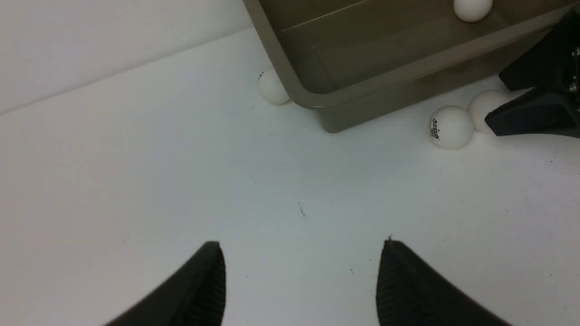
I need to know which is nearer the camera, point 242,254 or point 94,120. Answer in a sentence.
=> From the camera's viewpoint, the closer of point 242,254 and point 94,120 is point 242,254.
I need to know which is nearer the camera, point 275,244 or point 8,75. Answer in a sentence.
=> From the camera's viewpoint, the closer of point 275,244 and point 8,75 is point 275,244.
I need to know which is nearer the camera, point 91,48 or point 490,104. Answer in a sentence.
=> From the camera's viewpoint, the closer of point 91,48 and point 490,104 is point 490,104.
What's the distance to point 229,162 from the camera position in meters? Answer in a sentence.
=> The range from the camera to point 229,162 is 0.421 metres.
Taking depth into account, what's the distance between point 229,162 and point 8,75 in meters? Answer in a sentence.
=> In the real scene, point 229,162 and point 8,75 are separated by 0.270 metres, point to point.
